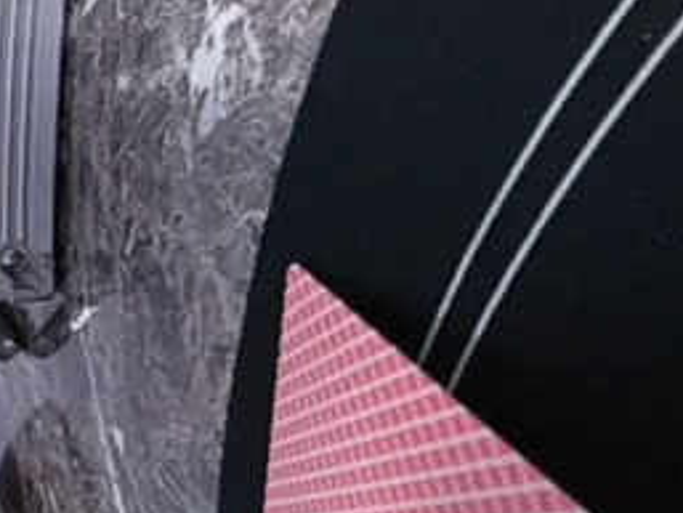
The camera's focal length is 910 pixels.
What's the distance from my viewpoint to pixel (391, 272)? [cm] Looks like 12.0 centimeters.
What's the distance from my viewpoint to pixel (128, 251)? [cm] Looks like 22.2 centimeters.
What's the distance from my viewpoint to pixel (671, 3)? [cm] Looks like 8.1 centimeters.
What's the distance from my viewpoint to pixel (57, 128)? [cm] Looks like 27.5 centimeters.
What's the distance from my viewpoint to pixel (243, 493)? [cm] Looks like 16.3 centimeters.
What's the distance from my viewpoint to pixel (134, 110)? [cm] Looks like 21.6 centimeters.
